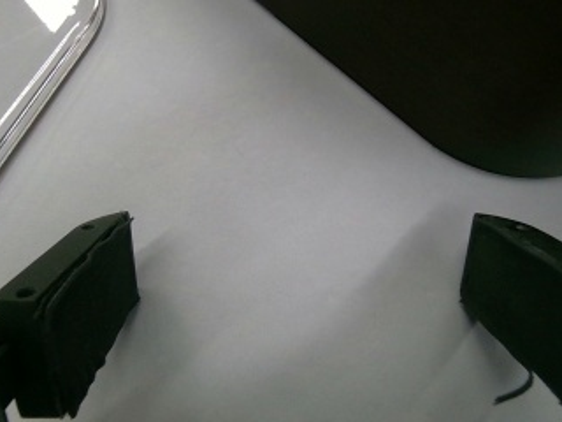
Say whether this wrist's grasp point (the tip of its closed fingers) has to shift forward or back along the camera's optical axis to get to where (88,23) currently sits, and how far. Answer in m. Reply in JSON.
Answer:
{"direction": "forward", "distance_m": 0.023}

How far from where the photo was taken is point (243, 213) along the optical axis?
11.0 centimetres

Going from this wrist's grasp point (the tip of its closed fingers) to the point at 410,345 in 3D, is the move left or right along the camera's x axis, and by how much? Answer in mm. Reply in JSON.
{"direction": "right", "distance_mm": 27}

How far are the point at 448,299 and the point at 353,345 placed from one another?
1.12 inches

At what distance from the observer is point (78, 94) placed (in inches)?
4.89

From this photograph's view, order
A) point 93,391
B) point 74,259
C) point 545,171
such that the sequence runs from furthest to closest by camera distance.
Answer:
point 545,171, point 93,391, point 74,259

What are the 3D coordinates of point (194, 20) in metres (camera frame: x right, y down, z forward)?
(-0.032, -0.070, 0.138)

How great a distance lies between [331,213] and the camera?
110 mm

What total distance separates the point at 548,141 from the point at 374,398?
0.078m

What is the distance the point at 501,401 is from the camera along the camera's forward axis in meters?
0.093

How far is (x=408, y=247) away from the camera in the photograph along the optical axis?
10.7cm

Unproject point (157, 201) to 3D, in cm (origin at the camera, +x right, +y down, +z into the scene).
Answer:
(-3.6, -0.3, 11.0)

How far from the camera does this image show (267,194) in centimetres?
11.2

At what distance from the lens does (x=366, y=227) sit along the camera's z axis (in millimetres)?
109

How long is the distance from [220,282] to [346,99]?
2.82 inches

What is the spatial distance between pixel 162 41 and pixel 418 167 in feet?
0.323

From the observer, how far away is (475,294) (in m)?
0.087

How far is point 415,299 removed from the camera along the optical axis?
0.102 metres

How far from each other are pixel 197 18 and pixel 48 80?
5.7 centimetres

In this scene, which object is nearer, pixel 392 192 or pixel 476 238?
pixel 476 238

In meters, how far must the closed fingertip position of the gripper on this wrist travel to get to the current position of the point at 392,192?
0.030

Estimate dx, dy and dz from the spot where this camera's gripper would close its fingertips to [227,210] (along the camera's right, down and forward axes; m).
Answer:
(-0.021, -0.007, -0.003)

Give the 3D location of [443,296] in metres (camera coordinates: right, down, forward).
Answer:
(0.043, 0.023, 0.103)

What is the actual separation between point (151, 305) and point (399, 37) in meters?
0.097

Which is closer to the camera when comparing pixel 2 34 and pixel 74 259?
pixel 74 259

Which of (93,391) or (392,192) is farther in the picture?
(392,192)

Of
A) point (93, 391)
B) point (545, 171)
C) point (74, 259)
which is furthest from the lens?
point (545, 171)
